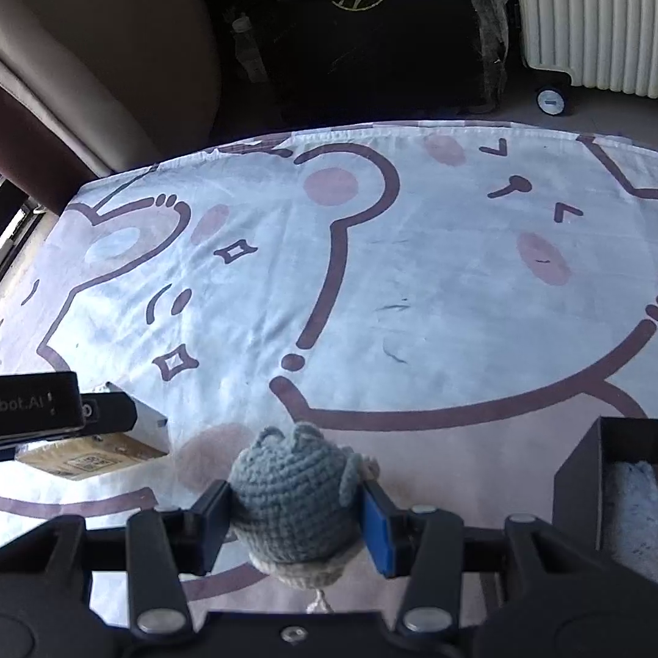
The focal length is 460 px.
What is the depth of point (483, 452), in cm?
21.1
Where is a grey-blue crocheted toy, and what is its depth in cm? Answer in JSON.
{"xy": [293, 484], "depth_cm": 12.7}
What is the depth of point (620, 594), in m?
0.052
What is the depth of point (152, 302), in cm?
33.9
